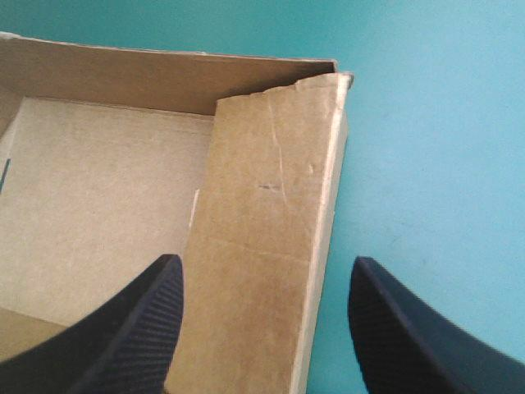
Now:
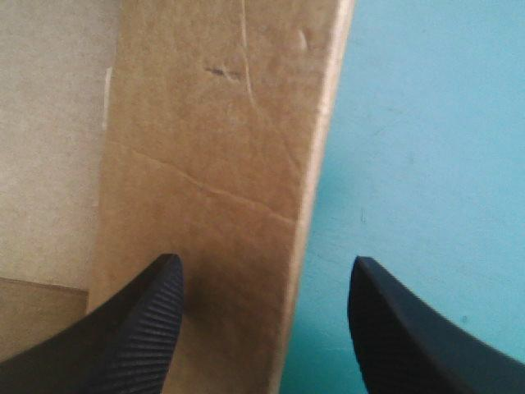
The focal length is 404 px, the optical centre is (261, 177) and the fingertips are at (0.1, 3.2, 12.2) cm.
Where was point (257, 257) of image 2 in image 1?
[287, 287]
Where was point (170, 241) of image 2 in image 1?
[231, 290]
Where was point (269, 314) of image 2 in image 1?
[294, 319]
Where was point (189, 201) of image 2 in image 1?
[246, 262]
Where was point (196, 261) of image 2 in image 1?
[249, 298]
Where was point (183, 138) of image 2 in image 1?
[243, 225]
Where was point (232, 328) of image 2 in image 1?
[271, 334]
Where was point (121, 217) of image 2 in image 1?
[197, 281]
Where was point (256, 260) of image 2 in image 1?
[287, 288]
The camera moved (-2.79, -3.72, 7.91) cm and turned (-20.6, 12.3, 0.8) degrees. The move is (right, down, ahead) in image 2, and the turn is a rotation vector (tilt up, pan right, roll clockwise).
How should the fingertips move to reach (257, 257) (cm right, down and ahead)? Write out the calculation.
Same point in image 1: (287, 287)
Lens distortion: small
Without the rotation = (287, 287) rotated by (20.6, -12.3, -0.8) degrees = (200, 139)
Parallax in y = 139 - 257 = -118 px
Pixels from centre = 139 - 177 = -38 px
Depth = (focal length × move down - pixels from centre × move ahead) / parallax = (404 × (-3.72) - (-38) × 7.91) / (-118) = (-1502.88 - (-300.58)) / (-118) = -1202.3 / (-118) = 10.2 cm
Right of the camera = (x - centre x) × depth / focal length = (257 - 261) × 10.2 / 404 = -0.1 cm
Down from the camera = (y - centre y) × depth / focal length = (257 - 177) × 10.2 / 404 = 2.0 cm
Offset = (right, down, depth) - fingertips = (-0.1, 2.0, 10.2) - (0.1, 3.2, 12.2) = (-0.2, -1.2, -2.0) cm
Between the fingers? no
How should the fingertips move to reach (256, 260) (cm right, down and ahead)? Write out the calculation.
Same point in image 1: (287, 288)
Lens distortion: small
Without the rotation = (287, 288) rotated by (20.6, -12.3, -0.8) degrees = (200, 140)
Parallax in y = 140 - 260 = -120 px
Pixels from centre = 140 - 177 = -37 px
Depth = (focal length × move down - pixels from centre × move ahead) / parallax = (404 × (-3.72) - (-37) × 7.91) / (-120) = (-1502.88 - (-292.67)) / (-120) = -1210.21 / (-120) = 10.1 cm
Right of the camera = (x - centre x) × depth / focal length = (256 - 261) × 10.1 / 404 = -0.1 cm
Down from the camera = (y - centre y) × depth / focal length = (260 - 177) × 10.1 / 404 = 2.1 cm
Offset = (right, down, depth) - fingertips = (-0.1, 2.1, 10.1) - (0.1, 3.2, 12.2) = (-0.2, -1.1, -2.1) cm
Between the fingers? no
